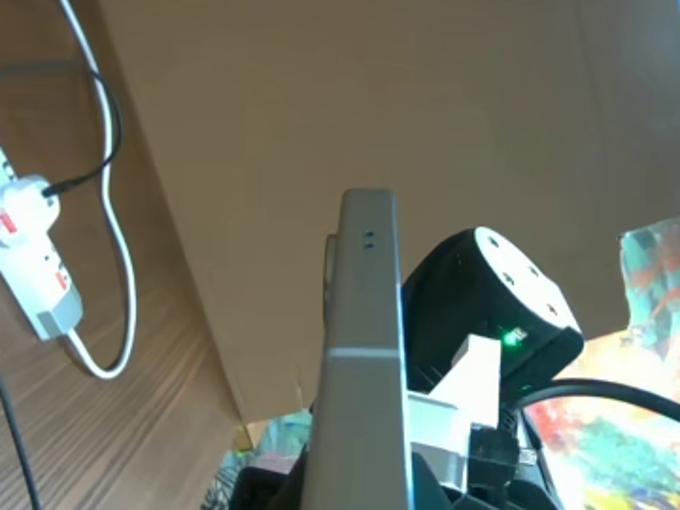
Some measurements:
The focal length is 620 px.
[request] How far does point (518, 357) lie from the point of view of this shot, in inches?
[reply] 9.6 in
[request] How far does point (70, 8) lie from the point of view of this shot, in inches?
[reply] 31.4 in
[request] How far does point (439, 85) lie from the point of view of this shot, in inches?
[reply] 34.0 in
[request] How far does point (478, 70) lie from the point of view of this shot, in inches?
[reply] 33.6 in
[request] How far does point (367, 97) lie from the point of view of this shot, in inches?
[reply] 34.6 in
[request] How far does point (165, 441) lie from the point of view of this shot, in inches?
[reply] 30.2 in
